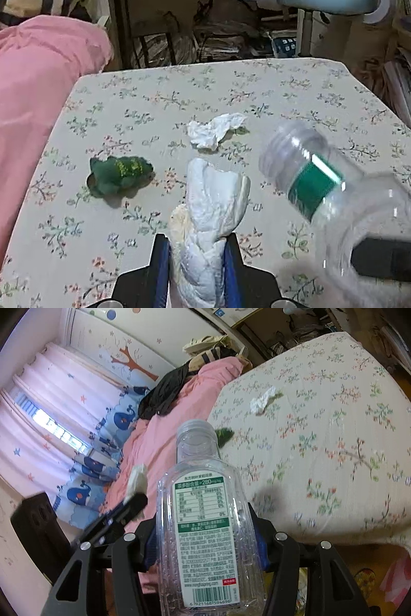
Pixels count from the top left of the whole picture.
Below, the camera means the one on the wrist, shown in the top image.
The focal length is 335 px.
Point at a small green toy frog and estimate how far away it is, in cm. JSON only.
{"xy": [119, 175], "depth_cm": 32.4}
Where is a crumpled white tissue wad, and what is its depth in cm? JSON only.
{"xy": [210, 226], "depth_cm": 11.3}
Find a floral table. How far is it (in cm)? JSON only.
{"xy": [301, 88], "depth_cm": 51.8}
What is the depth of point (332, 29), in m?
1.121
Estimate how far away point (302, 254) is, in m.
0.262
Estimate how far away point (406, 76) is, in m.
0.941
